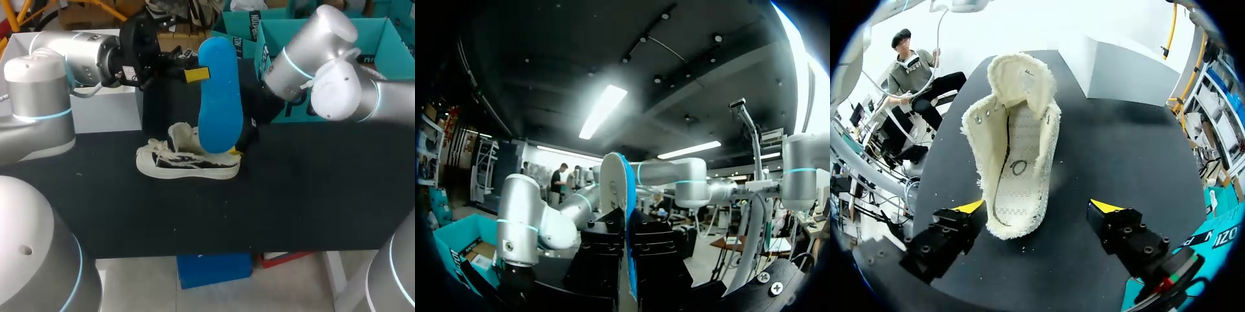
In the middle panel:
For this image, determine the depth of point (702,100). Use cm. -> 251.0 centimeters.
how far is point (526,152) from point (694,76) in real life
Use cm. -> 649.0 centimeters.
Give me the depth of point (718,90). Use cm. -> 207.9 centimeters.
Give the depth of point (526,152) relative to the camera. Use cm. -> 491.8 centimeters.
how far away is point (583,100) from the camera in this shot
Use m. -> 3.112 meters.
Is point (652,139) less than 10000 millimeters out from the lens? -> Yes.
